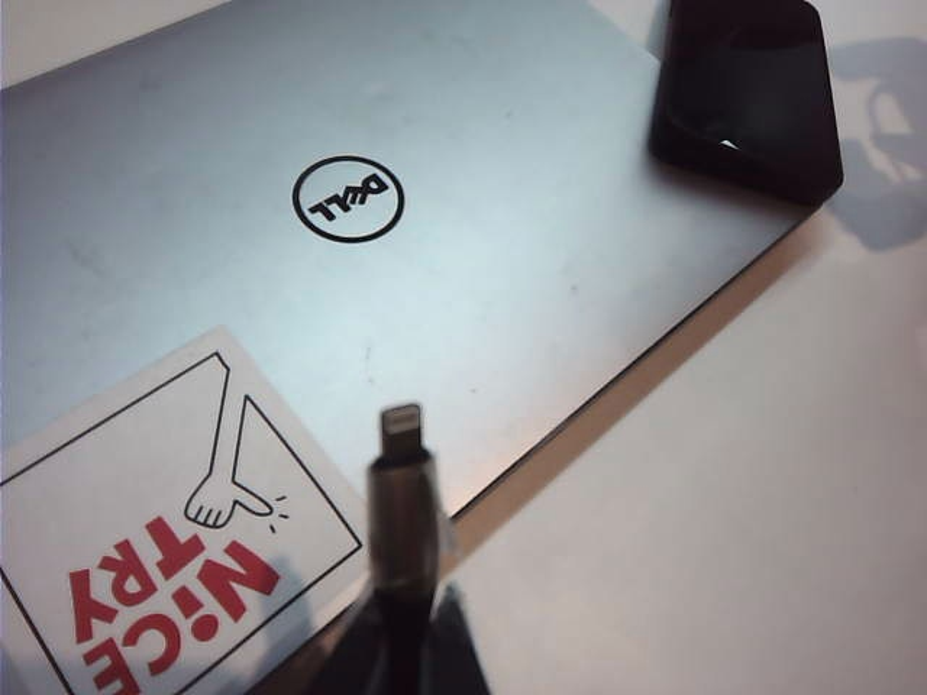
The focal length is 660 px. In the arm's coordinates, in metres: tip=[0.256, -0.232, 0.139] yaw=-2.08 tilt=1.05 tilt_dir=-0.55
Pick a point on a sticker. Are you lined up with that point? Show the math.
Sticker: pixel (181, 529)
Where the gripper would land if it went straight down: (409, 674)
Gap right in the image ≈ -0.066 m
Gap up in the image ≈ 0.033 m
Image right, in the arm's axes = (cos(yaw), sin(yaw)) = (cos(-2.08), sin(-2.08)) = (-0.487, -0.873)
Image up, in the arm's axes = (-sin(yaw), cos(yaw)) = (0.873, -0.487)
Move = gap right × image right + gap up × image up = -0.066 × (-0.487, -0.873) + 0.033 × (0.873, -0.487) = (0.061, 0.042) m
Target = tip + move = (0.256, -0.232) + (0.061, 0.042) = (0.317, -0.190) m
Distance to move = √(0.061² + 0.042²) = 0.074 m
Lined up (within 0.02 m)? 0.074 ≥ 0.02, so no
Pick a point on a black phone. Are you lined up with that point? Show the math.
Black phone: pixel (745, 116)
Where the gripper would land if it went straight down: (409, 674)
Gap right in the image ≈ 0.125 m
Gap up in the image ≈ 0.215 m
Image right, in the arm's axes = (cos(yaw), sin(yaw)) = (cos(-2.08), sin(-2.08)) = (-0.487, -0.873)
Image up, in the arm's axes = (-sin(yaw), cos(yaw)) = (0.873, -0.487)
Move = gap right × image right + gap up × image up = 0.125 × (-0.487, -0.873) + 0.215 × (0.873, -0.487) = (0.127, -0.214) m
Target = tip + move = (0.256, -0.232) + (0.127, -0.214) = (0.383, -0.446) m
Distance to move = √(0.127² + (-0.214)²) = 0.249 m
Lined up (within 0.02 m)? 0.249 ≥ 0.02, so no
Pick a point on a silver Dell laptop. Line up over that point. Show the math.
Silver Dell laptop: pixel (410, 194)
Where the gripper would land if it went straight down: (409, 674)
Gap right in the image ≈ -0.012 m
Gap up in the image ≈ 0.161 m
Image right, in the arm's axes = (cos(yaw), sin(yaw)) = (cos(-2.08), sin(-2.08)) = (-0.487, -0.873)
Image up, in the arm's axes = (-sin(yaw), cos(yaw)) = (0.873, -0.487)
Move = gap right × image right + gap up × image up = -0.012 × (-0.487, -0.873) + 0.161 × (0.873, -0.487) = (0.146, -0.068) m
Target = tip + move = (0.256, -0.232) + (0.146, -0.068) = (0.402, -0.300) m
Distance to move = √(0.146² + (-0.068)²) = 0.161 m
Lined up before moving (within 0.02 m)? 0.161 ≥ 0.02, so no
